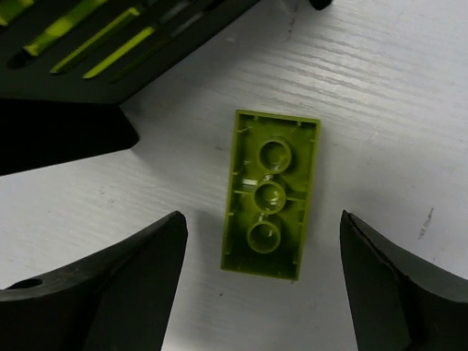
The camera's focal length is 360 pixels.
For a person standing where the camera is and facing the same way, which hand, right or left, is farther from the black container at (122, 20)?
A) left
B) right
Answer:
B
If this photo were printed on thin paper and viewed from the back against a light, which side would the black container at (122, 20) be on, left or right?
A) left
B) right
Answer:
B
